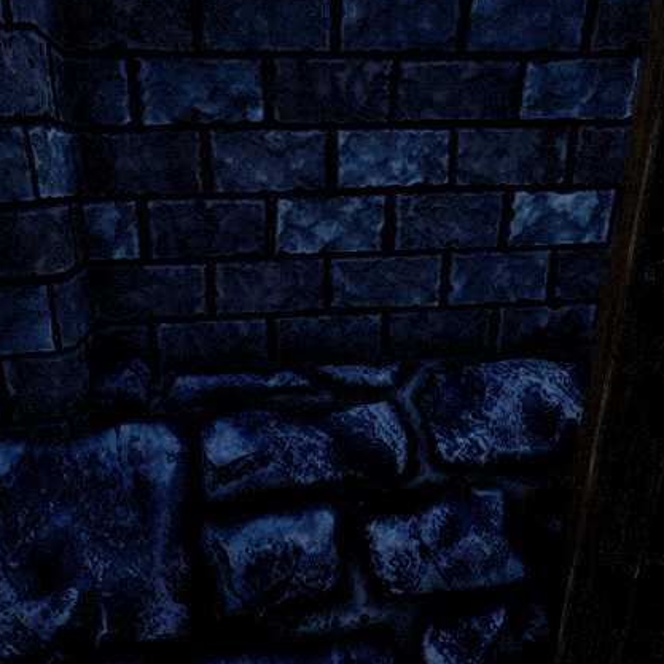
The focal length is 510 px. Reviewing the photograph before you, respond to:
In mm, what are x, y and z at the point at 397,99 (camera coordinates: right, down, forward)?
(180, -676, 1527)

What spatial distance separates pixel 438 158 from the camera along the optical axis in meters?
1.60

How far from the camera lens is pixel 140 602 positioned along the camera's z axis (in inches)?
45.0

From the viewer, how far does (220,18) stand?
1358mm

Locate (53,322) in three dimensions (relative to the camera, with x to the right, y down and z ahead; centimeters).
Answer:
(-71, -2, 121)

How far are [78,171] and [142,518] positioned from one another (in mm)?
969

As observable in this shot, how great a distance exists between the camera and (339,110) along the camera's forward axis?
150 cm

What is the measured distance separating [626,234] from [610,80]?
2.71ft

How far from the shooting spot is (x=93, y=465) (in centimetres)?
123

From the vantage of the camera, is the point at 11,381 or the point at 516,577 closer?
the point at 11,381

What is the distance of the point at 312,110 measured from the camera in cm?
148

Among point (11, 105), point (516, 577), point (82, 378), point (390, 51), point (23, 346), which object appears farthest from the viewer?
point (390, 51)

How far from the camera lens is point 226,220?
4.95 feet

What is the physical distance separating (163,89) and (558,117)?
1178mm

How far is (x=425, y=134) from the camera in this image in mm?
1574

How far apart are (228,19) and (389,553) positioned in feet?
4.86

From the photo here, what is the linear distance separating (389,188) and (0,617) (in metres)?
1.50

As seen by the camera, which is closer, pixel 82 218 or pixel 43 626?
pixel 43 626

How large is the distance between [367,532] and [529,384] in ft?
2.28

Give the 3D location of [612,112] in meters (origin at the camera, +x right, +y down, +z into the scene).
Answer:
(0.84, -0.67, 1.69)

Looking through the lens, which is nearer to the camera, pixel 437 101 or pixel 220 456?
pixel 220 456

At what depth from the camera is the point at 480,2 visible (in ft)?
4.94

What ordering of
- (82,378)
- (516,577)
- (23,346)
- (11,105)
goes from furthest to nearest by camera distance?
(516,577) > (82,378) > (23,346) > (11,105)
